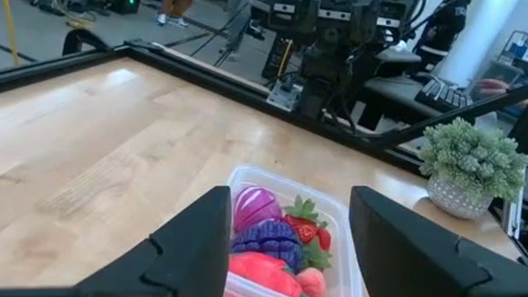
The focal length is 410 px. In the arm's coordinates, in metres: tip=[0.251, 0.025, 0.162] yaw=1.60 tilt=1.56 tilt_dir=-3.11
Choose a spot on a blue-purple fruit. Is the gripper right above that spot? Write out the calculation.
Blue-purple fruit: at (266, 242)
Going straight down, the gripper lands: below the image
Gap right in the image ≈ 0.042 m
Gap up in the image ≈ 0.178 m
Image right, in the arm's axes = (cos(yaw), sin(yaw)) = (cos(1.60), sin(1.60)) = (-0.029, 1.000)
Image up, in the arm's axes = (-sin(yaw), cos(yaw)) = (-1.000, -0.029)
Move = gap right * image right + gap up * image up = 0.042 * (-0.029, 1.000) + 0.178 * (-1.000, -0.029) = (-0.179, 0.037) m
Target = tip + move = (0.251, 0.025) + (-0.179, 0.037) = (0.072, 0.062) m
Length of the move = sqrt((-0.179)^2 + 0.037^2) = 0.183 m
Lined up (within 0.02 m)? 0.183 >= 0.02, so no
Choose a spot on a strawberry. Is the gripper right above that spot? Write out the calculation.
Strawberry: at (310, 235)
Going straight down, the gripper lands: below the image
Gap right in the image ≈ 0.083 m
Gap up in the image ≈ 0.208 m
Image right, in the arm's axes = (cos(yaw), sin(yaw)) = (cos(1.60), sin(1.60)) = (-0.029, 1.000)
Image up, in the arm's axes = (-sin(yaw), cos(yaw)) = (-1.000, -0.029)
Move = gap right * image right + gap up * image up = 0.083 * (-0.029, 1.000) + 0.208 * (-1.000, -0.029) = (-0.210, 0.077) m
Target = tip + move = (0.251, 0.025) + (-0.210, 0.077) = (0.041, 0.102) m
Length of the move = sqrt((-0.210)^2 + 0.077^2) = 0.224 m
Lined up (within 0.02 m)? 0.224 >= 0.02, so no
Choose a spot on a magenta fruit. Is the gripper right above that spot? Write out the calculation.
Magenta fruit: at (254, 209)
Going straight down, the gripper lands: below the image
Gap right in the image ≈ 0.030 m
Gap up in the image ≈ 0.221 m
Image right, in the arm's axes = (cos(yaw), sin(yaw)) = (cos(1.60), sin(1.60)) = (-0.029, 1.000)
Image up, in the arm's axes = (-sin(yaw), cos(yaw)) = (-1.000, -0.029)
Move = gap right * image right + gap up * image up = 0.030 * (-0.029, 1.000) + 0.221 * (-1.000, -0.029) = (-0.222, 0.024) m
Target = tip + move = (0.251, 0.025) + (-0.222, 0.024) = (0.029, 0.049) m
Length of the move = sqrt((-0.222)^2 + 0.024^2) = 0.223 m
Lined up (within 0.02 m)? 0.223 >= 0.02, so no
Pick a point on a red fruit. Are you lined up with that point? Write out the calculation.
Red fruit: at (260, 278)
Going straight down, the gripper lands: below the image
Gap right in the image ≈ 0.036 m
Gap up in the image ≈ 0.131 m
Image right, in the arm's axes = (cos(yaw), sin(yaw)) = (cos(1.60), sin(1.60)) = (-0.029, 1.000)
Image up, in the arm's axes = (-sin(yaw), cos(yaw)) = (-1.000, -0.029)
Move = gap right * image right + gap up * image up = 0.036 * (-0.029, 1.000) + 0.131 * (-1.000, -0.029) = (-0.132, 0.032) m
Target = tip + move = (0.251, 0.025) + (-0.132, 0.032) = (0.119, 0.057) m
Length of the move = sqrt((-0.132)^2 + 0.032^2) = 0.136 m
Lined up (within 0.02 m)? 0.136 >= 0.02, so no
